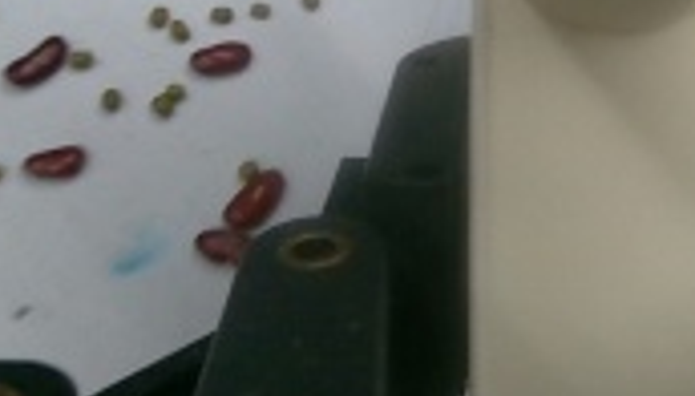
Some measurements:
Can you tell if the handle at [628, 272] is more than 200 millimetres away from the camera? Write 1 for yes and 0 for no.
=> 0
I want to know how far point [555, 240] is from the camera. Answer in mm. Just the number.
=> 78
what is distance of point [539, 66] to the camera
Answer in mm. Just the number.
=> 84
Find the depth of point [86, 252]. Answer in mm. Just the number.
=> 194
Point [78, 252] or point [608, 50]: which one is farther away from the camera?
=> point [78, 252]
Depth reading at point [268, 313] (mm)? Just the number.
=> 69
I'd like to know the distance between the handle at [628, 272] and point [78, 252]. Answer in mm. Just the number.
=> 141
